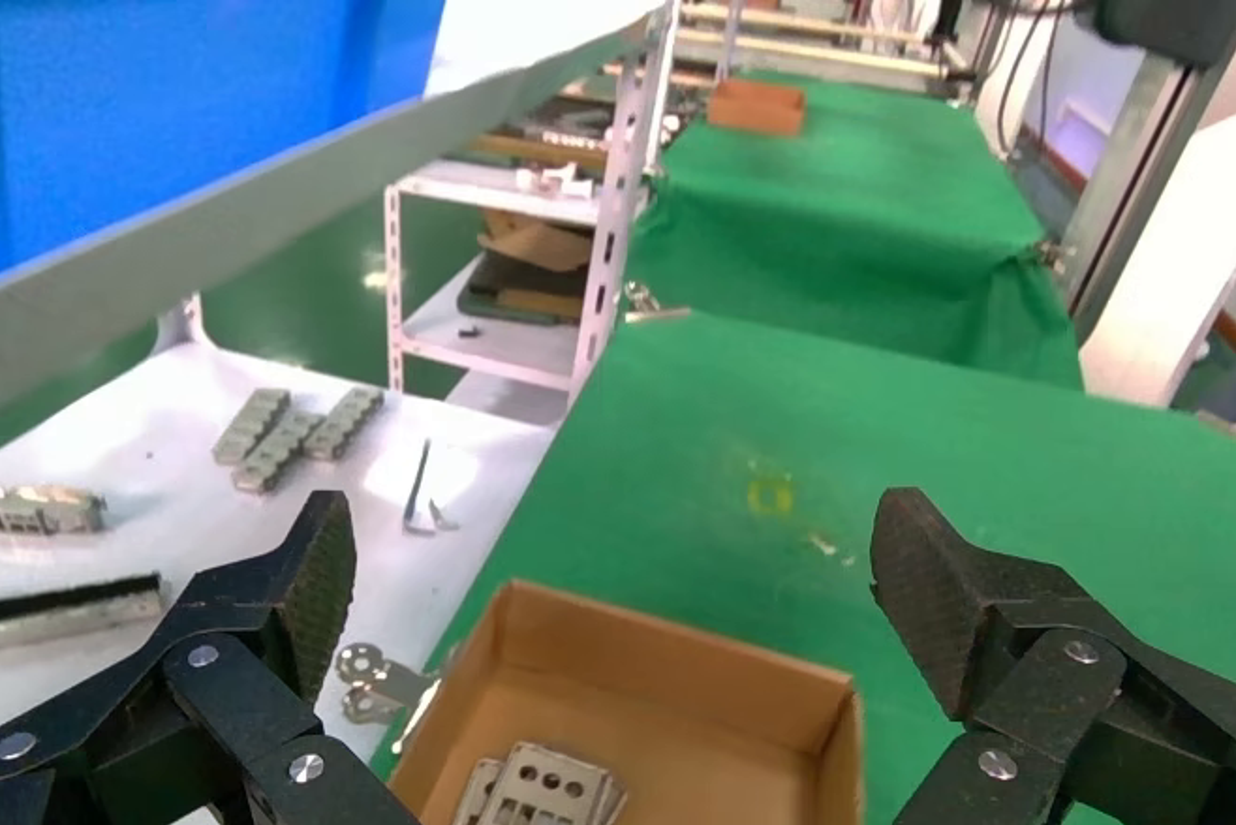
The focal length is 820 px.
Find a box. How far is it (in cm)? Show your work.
Position in the image: (714, 722)
Opposite edges: (424, 719), (858, 715)
Size in pixels = sqrt((858 - 424)^2 + (719 - 715)^2) = 434 px
Physical size ≈ 20.4 cm
Distance from the camera = focal length * physical size / size in pixels = 820 * 20.4 / 434 = 38.5 cm
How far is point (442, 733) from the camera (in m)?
0.383
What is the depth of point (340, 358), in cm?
211.0
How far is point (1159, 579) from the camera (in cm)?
56.9
